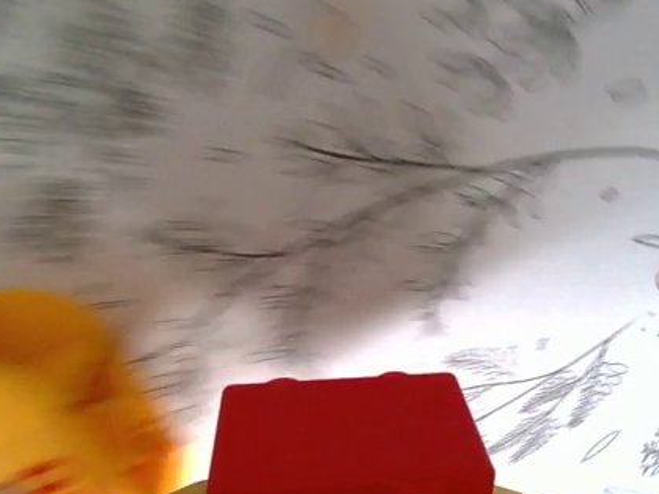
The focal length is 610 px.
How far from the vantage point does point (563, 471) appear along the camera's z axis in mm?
143

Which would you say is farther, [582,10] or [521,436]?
[521,436]

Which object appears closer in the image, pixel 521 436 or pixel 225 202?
pixel 225 202

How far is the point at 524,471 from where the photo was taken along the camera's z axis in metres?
0.14

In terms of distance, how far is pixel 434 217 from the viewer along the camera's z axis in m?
0.12

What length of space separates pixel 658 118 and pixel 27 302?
127 mm

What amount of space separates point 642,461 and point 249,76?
126mm

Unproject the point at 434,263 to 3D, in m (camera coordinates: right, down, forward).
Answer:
(0.021, 0.003, 0.124)

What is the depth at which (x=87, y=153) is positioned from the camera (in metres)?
0.11

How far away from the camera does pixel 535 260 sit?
12.6 centimetres

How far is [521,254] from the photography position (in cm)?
12.5

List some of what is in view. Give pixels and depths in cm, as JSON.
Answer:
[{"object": "red square brick", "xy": [349, 463], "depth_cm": 7.6}]

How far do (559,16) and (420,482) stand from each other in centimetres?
8.6

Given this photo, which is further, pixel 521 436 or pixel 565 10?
pixel 521 436

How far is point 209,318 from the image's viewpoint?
0.12 metres

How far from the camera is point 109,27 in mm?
107

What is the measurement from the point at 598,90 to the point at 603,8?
14mm

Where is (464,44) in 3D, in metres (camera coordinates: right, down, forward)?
(0.024, -0.036, 0.112)
